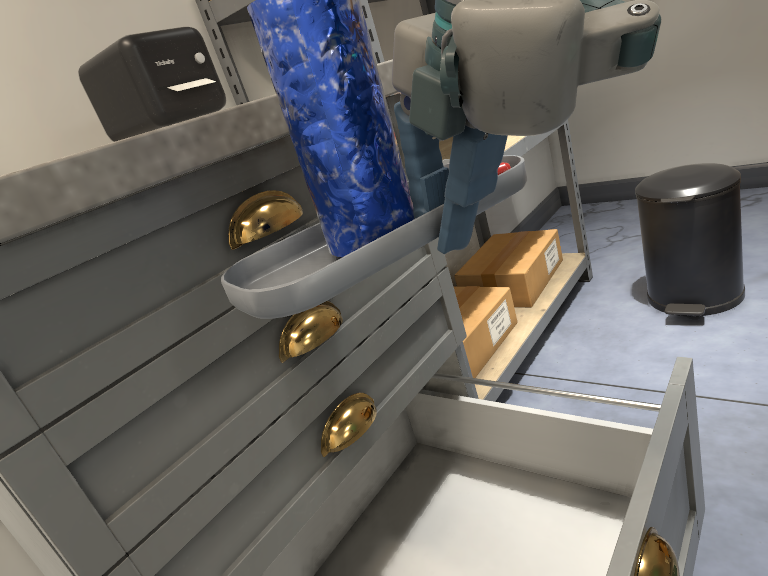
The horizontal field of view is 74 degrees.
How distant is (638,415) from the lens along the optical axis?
3.814ft

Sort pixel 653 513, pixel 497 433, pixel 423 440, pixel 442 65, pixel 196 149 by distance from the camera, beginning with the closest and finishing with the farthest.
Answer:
pixel 442 65, pixel 196 149, pixel 653 513, pixel 497 433, pixel 423 440

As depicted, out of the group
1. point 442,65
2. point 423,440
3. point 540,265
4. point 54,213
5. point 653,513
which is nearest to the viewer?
point 442,65

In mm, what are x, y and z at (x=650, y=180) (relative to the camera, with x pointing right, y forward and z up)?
(746, 1423, 301)

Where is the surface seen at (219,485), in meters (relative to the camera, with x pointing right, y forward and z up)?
(-0.162, 0.501, -0.194)

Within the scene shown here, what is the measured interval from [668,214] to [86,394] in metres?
1.396

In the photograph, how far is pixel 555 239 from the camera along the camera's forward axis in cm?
172.2

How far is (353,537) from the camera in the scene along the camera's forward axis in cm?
85.4

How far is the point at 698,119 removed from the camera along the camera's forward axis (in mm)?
2111

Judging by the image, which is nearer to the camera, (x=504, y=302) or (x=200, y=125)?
(x=200, y=125)

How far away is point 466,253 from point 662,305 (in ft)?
2.257

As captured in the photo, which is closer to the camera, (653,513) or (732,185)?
(653,513)

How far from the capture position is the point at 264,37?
35.3cm

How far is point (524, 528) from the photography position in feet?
2.534

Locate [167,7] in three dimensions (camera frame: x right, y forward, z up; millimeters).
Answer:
(-434, 1020, 562)

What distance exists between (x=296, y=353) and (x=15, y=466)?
0.259 m

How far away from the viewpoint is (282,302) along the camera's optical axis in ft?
1.129

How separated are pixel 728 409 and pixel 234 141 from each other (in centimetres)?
115.5

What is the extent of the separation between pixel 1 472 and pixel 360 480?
61.1cm

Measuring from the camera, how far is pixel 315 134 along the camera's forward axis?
36.9 cm

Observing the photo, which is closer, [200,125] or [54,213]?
[54,213]

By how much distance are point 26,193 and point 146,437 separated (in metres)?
0.226

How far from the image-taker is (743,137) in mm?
2052
